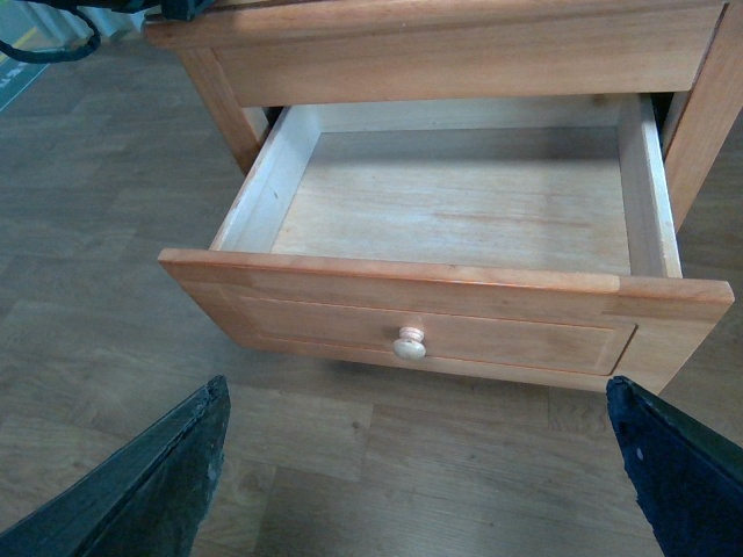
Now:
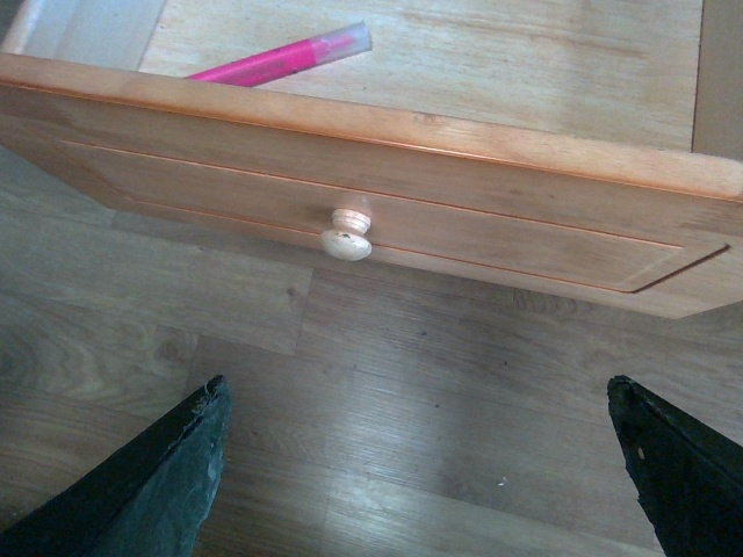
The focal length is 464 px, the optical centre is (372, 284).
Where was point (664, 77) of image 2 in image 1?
[606, 238]
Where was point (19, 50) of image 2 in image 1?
[218, 249]
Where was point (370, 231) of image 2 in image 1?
[424, 341]
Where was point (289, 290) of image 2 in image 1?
[354, 424]
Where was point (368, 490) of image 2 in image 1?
out of view
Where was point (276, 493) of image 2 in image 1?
out of view
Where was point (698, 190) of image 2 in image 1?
[596, 291]
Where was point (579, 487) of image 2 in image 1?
out of view
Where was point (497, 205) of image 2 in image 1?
[497, 313]
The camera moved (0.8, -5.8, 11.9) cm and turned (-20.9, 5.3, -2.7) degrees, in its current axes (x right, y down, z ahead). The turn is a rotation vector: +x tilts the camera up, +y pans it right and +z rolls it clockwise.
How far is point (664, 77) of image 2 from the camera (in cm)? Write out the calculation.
Match in image 1: (606, 238)
Lens distortion: small
Without the rotation = (606, 238) rotated by (20.9, -5.3, 2.7) degrees = (581, 70)
Disparity in x = 581 - 664 = -83 px
Pixels from centre = 581 - 372 = 209 px
Depth = (focal length * move right - pixels from centre * move ahead) / disparity = (464 * 0.8 - 209 * 11.9) / (-83) = (371.2 - 2487.1) / (-83) = -2115.9 / (-83) = 25.5 cm
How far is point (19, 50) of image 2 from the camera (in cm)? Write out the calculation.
Match in image 1: (218, 249)
Lens distortion: small
Without the rotation = (218, 249) rotated by (20.9, -5.3, 2.7) degrees = (155, 50)
Disparity in x = 155 - 19 = 136 px
Pixels from centre = 155 - 372 = -217 px
Depth = (focal length * move right - pixels from centre * move ahead) / disparity = (464 * 0.8 - (-217) * 11.9) / 136 = (371.2 - (-2582.3)) / 136 = 2953.5 / 136 = 21.7 cm
